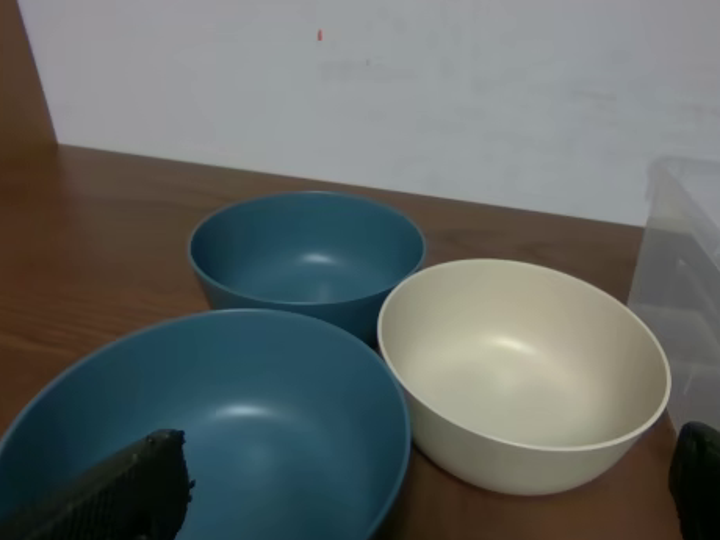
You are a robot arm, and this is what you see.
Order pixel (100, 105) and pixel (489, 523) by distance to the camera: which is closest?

pixel (489, 523)

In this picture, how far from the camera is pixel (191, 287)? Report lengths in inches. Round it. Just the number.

17

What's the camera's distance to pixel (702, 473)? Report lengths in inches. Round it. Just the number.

3

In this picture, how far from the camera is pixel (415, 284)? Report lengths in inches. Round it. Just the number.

13

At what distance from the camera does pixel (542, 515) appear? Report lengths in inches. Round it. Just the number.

10

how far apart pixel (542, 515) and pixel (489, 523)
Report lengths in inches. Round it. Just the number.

1

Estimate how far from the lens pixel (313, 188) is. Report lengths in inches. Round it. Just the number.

25

